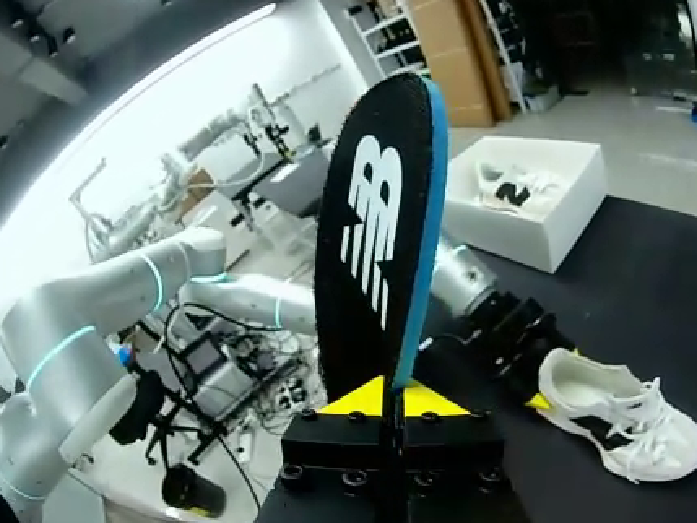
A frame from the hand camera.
Work out how far the surface at <582, 380> is from the camera's viewpoint. Answer in m. A rough figure will do. Number only.
Answer: 0.4
Estimate depth: the surface at <164, 164>. Answer in m. A rough figure will do. Number only.
Answer: 1.3
Camera-to-surface at <259, 372> range (m)? A rough figure will do. Number only.
Answer: 2.0
How far off is the surface at <189, 99> from whoever took this picture (m)? A rough figure will do. Number only.
Answer: 3.9
Less than 0.1 m from the camera: is that where the surface at <431, 423> is? Answer yes or no.
Answer: yes
